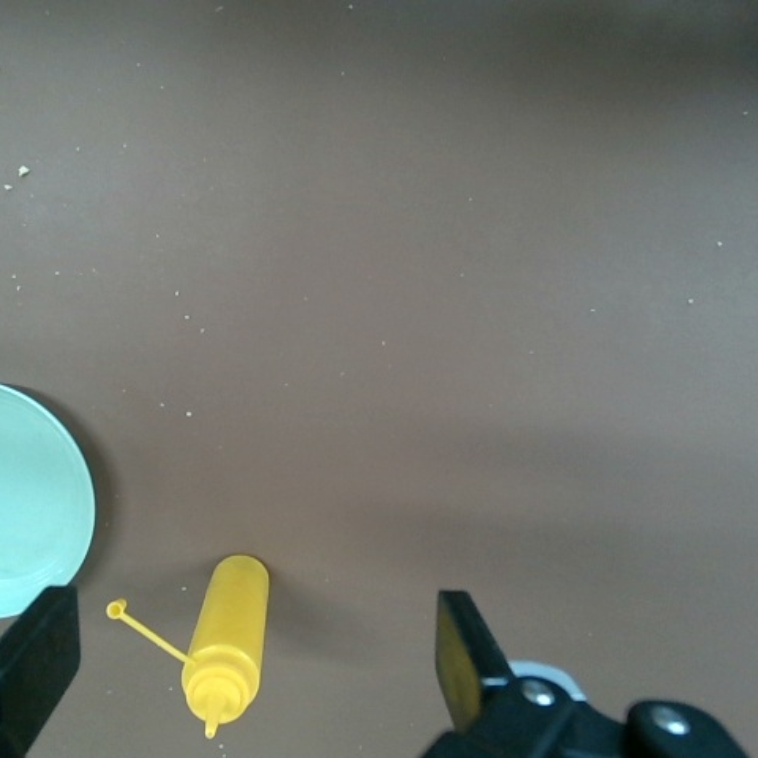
The side-to-side move that centers the gripper on the yellow squeeze bottle is 3.6 cm left.
Ignoring sideways offset, the yellow squeeze bottle is ahead of the fingertips along the tool axis by 18.1 cm.
In the wrist camera image, the vertical offset of the yellow squeeze bottle from the gripper's pointing line is 13.7 cm down.
